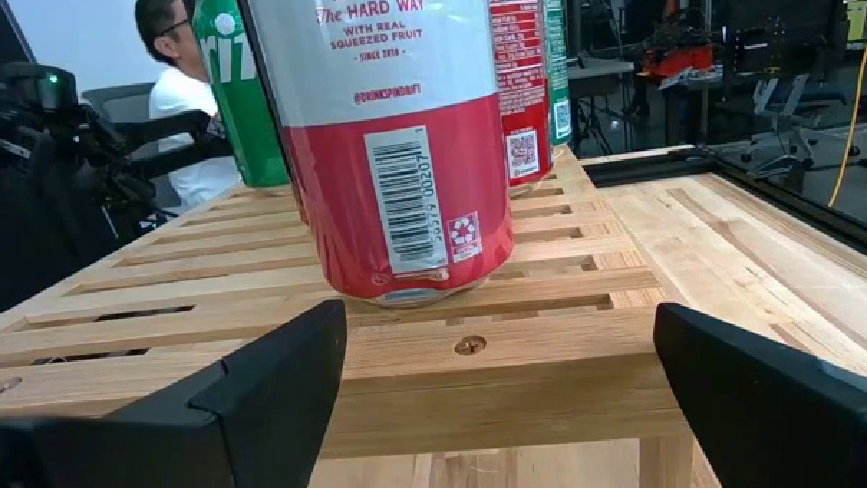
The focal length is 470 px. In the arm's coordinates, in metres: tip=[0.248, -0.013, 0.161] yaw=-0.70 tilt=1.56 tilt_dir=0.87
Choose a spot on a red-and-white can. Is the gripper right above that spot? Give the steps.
Red-and-white can: at (375, 48)
Spot straight below the gripper: (518, 368)
Gap right in the image ≈ -0.025 m
Gap up in the image ≈ 0.027 m
Image right, in the arm's axes = (cos(yaw), sin(yaw)) = (cos(-0.70), sin(-0.70)) = (0.765, -0.644)
Image up, in the arm's axes = (-sin(yaw), cos(yaw)) = (0.644, 0.765)
Move = gap right × image right + gap up × image up = -0.025 × (0.765, -0.644) + 0.027 × (0.644, 0.765) = (-0.002, 0.037) m
Target = tip + move = (0.248, -0.013) + (-0.002, 0.037) = (0.246, 0.024) m
Length of the move = √((-0.002)² + 0.037²) = 0.037 m
Lined up (within 0.02 m)? 0.037 ≥ 0.02, so no
